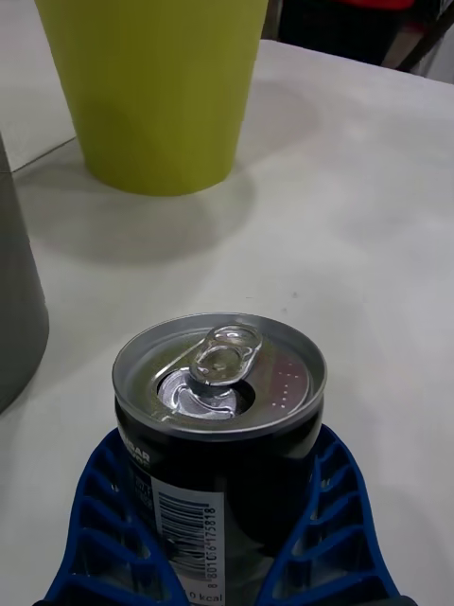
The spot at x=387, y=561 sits 6.8 in from the camera.
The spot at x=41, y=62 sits 21.1 in from the camera.
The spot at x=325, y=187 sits 15.0 in from the camera.
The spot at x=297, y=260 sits 12.0 in from the camera.
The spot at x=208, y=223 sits 12.8 in from the camera.
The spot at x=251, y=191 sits 14.4 in from the camera.
